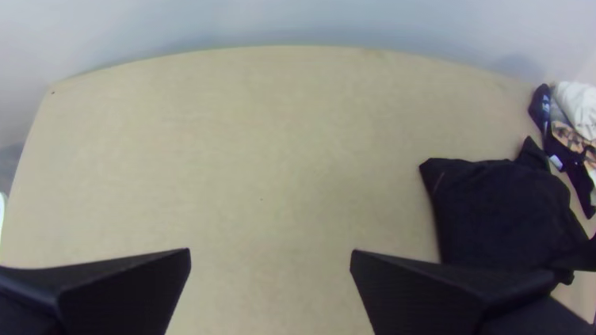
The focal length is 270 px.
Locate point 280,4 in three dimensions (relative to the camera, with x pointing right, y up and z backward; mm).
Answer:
(-21, 252, -367)

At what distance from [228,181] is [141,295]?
0.746ft

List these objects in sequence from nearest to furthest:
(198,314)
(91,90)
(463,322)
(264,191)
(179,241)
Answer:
(463,322)
(198,314)
(179,241)
(264,191)
(91,90)

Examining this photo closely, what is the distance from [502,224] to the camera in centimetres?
28.6

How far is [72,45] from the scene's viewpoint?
0.312m

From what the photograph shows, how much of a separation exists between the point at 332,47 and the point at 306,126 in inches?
6.81

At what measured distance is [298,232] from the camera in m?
0.270

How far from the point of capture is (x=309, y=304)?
9.33 inches

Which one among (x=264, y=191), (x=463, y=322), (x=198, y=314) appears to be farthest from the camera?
(x=264, y=191)

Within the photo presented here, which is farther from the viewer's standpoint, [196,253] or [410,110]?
[410,110]

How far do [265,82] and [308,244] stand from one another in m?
0.222

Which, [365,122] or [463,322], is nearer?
[463,322]

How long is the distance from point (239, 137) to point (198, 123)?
5.8 cm

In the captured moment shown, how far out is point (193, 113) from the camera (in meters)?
0.327

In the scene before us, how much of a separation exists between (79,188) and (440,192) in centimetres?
44.5

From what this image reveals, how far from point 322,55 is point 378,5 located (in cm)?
13.7

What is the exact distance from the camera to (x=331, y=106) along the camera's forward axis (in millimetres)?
351

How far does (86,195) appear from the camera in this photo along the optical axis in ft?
0.857

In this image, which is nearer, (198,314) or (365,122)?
(198,314)

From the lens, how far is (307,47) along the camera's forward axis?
408 millimetres

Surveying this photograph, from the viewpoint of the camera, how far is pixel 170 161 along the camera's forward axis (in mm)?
293

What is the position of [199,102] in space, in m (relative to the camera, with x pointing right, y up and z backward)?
(-0.128, 0.087, -0.337)

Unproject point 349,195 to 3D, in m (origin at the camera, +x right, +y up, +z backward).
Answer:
(0.056, -0.030, -0.295)
